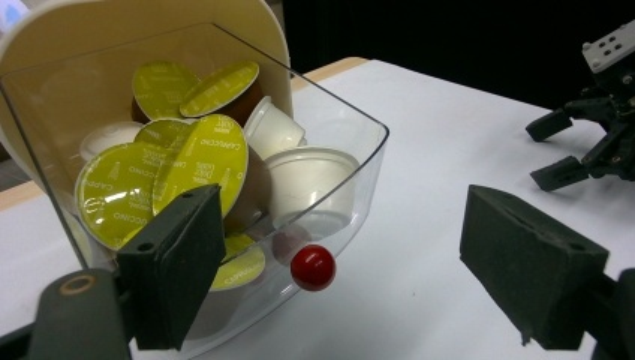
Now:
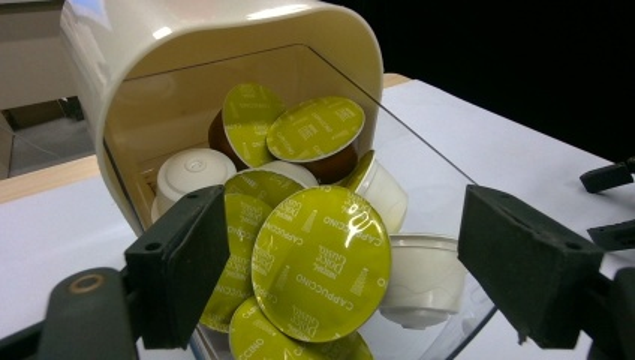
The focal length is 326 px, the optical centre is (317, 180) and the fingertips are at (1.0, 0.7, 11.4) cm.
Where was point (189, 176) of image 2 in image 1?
[106, 141]
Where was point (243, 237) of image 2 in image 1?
[146, 176]
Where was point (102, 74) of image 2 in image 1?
out of view
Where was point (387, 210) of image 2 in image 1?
[280, 140]
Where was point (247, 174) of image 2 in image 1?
[150, 127]
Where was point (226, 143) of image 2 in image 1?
[140, 110]
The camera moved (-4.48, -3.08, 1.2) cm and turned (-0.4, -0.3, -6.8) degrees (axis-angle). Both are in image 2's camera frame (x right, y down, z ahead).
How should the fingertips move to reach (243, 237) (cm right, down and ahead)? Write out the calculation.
In image 1: (146, 176)
Lens distortion: small
Without the rotation = (146, 176) rotated by (0.4, 0.3, 6.8) degrees = (150, 154)
Shift in x = 150 − 243 = -93 px
Pixels from centre = 150 − 317 = -167 px
Depth = (focal length × move right − pixels from centre × move ahead) / shift = (326 × (-4.48) − (-167) × 1.2) / (-93) = (-1460.48 − (-200.4)) / (-93) = -1260.08 / (-93) = 13.5 cm
Right of the camera = (x − centre x) × depth / focal length = (243 − 317) × 13.5 / 326 = -3.1 cm
Down from the camera = (y − centre y) × depth / focal length = (237 − 180) × 13.5 / 326 = 2.4 cm
Offset = (right, down, depth) − fingertips = (-3.1, 2.4, 13.5) − (1.0, 0.7, 11.4) = (-4.1, 1.7, 2.1) cm
Would closing now pinch that exact spot? no
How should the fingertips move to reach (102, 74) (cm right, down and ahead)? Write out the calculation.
In image 1: out of view, so can't triangulate
Depth ≈ 10.3 cm
Right of the camera = (x − centre x) × depth / focal length = (102 − 317) × 10.3 / 326 = -6.8 cm
Down from the camera = (y − centre y) × depth / focal length = (74 − 180) × 10.3 / 326 = -3.3 cm
Offset = (right, down, depth) − fingertips = (-6.8, -3.3, 10.3) − (1.0, 0.7, 11.4) = (-7.8, -4.0, -1.1) cm
Would closing now pinch that exact spot? no
